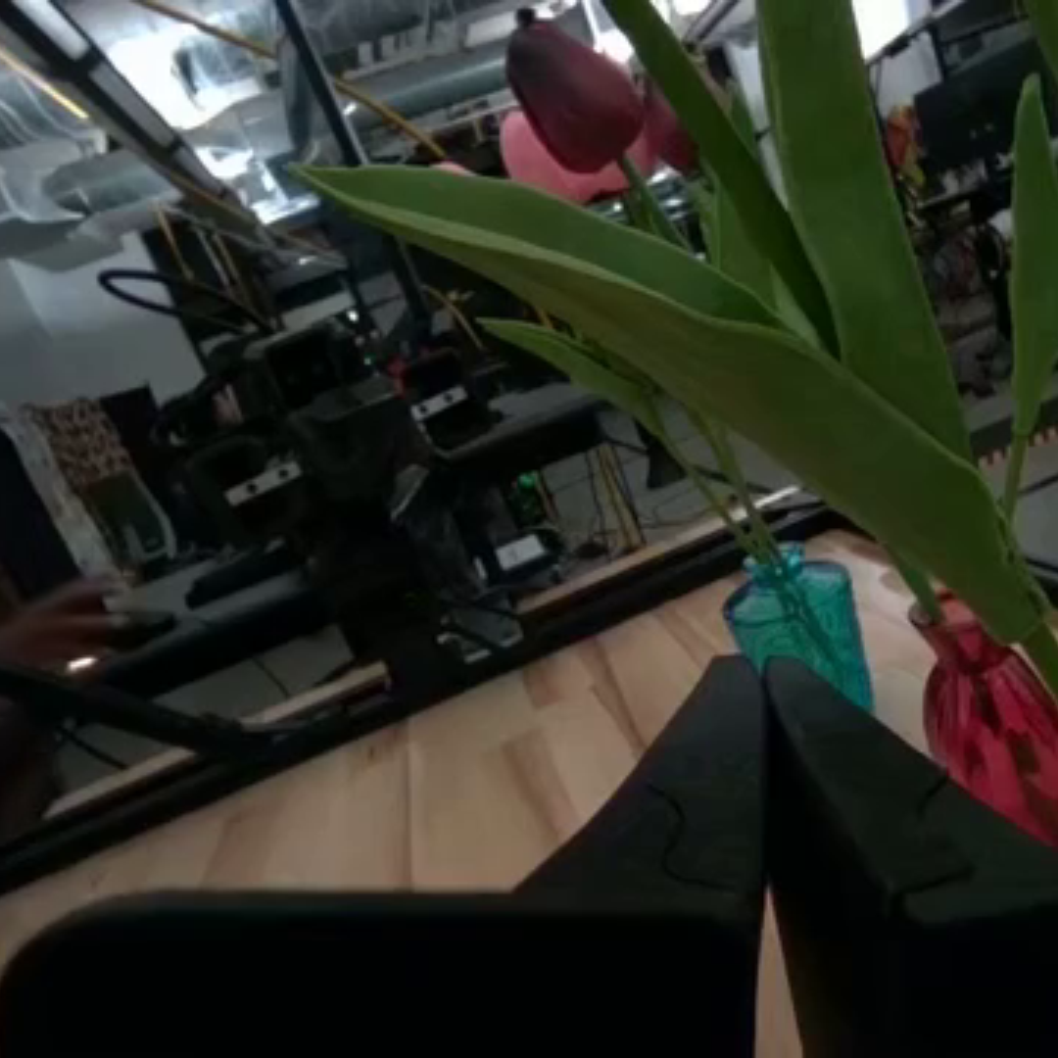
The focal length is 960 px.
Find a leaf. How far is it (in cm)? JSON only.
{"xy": [836, 177], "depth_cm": 12.6}
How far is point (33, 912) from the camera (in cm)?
63.4
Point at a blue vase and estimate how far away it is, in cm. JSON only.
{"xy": [759, 612], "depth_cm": 49.9}
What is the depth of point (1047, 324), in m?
0.274
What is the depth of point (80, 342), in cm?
506.9
